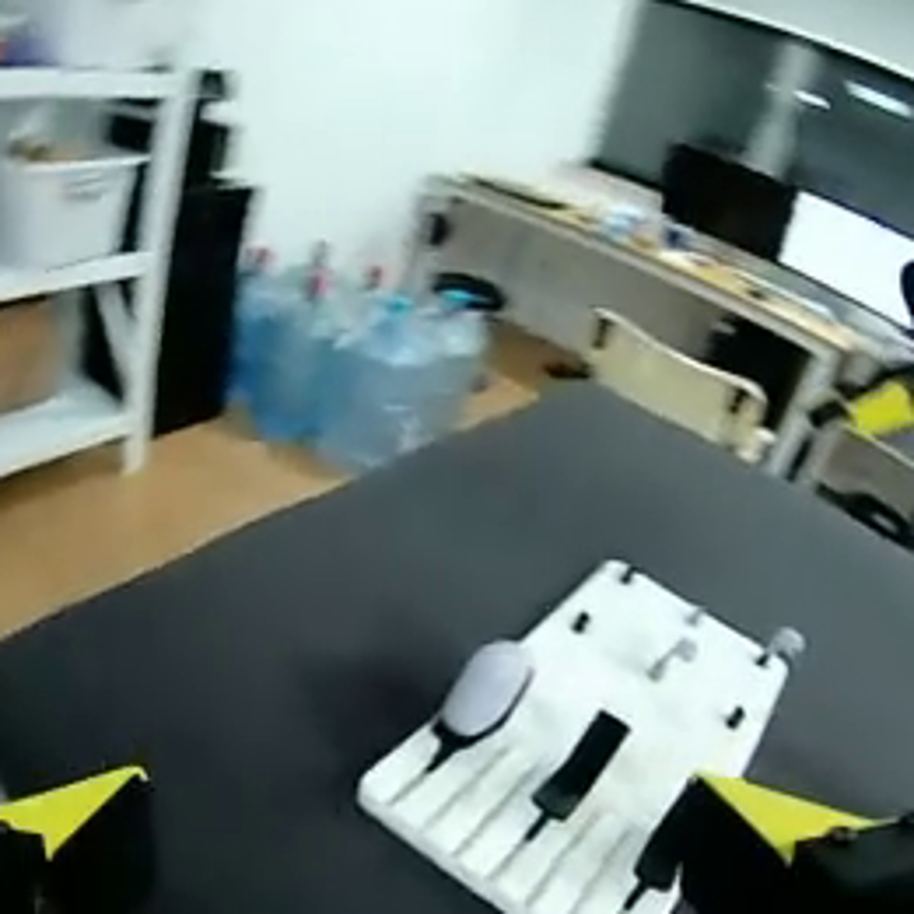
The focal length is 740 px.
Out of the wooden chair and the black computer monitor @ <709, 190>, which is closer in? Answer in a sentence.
The closer one is the wooden chair.
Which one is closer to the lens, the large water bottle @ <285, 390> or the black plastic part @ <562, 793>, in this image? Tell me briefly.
Closer: the black plastic part
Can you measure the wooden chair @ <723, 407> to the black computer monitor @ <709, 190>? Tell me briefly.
139.7 centimetres or so.
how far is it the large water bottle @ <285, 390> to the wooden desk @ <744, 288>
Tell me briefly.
About 155.7 centimetres apart.
